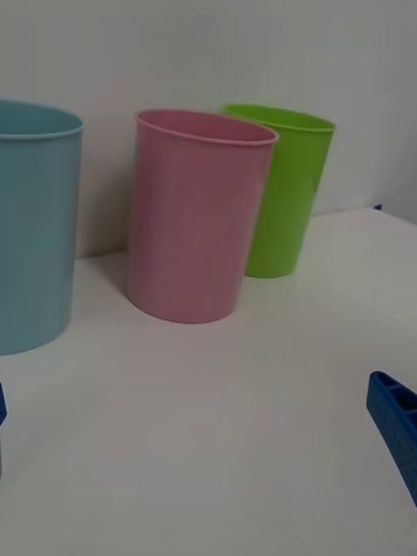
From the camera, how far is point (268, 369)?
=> Around 53.2 cm.
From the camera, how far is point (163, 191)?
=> Around 52.2 cm.
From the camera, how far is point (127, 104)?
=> Around 62.3 cm.
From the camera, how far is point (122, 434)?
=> Around 41.7 cm.
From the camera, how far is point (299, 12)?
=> Around 72.3 cm.
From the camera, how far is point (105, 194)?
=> Around 66.5 cm.
